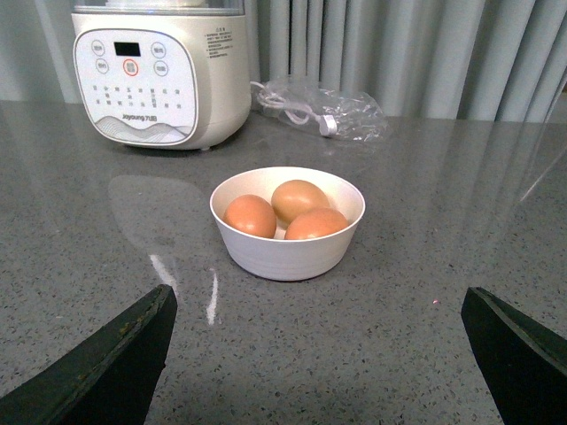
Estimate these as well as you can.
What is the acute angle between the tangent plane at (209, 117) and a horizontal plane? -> 83°.
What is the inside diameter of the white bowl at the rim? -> 4 inches.
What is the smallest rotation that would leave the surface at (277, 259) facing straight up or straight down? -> 75°.
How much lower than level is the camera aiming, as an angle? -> 30°.
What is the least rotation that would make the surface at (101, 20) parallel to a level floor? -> 53°.
